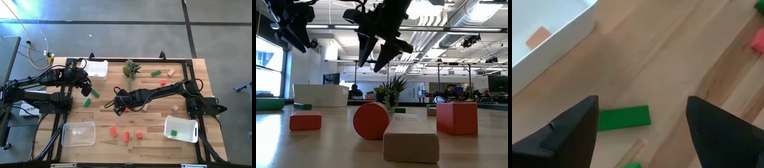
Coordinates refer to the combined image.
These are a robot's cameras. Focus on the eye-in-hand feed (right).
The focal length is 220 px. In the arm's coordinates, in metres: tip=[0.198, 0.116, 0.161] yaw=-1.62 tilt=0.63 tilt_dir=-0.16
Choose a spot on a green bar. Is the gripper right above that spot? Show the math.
Green bar: at (623, 117)
Spot straight below the gripper: (624, 121)
Offset right in the picture ≈ 0.000 m
Offset up in the picture ≈ 0.004 m
Picture right, in the arm's axes = (cos(yaw), sin(yaw)) = (cos(-1.62), sin(-1.62)) = (-0.049, -0.999)
Picture up, in the arm's axes = (-sin(yaw), cos(yaw)) = (0.999, -0.049)
Move = offset right × picture right + offset up × picture up = 0.000 × (-0.049, -0.999) + 0.004 × (0.999, -0.049) = (0.004, 0.000) m
Target = tip + move = (0.198, 0.116) + (0.004, 0.000) = (0.202, 0.116) m
Length of the move = √(0.004² + 0.000²) = 0.004 m
Lined up (within 0.02 m)? 0.004 < 0.02, so yes
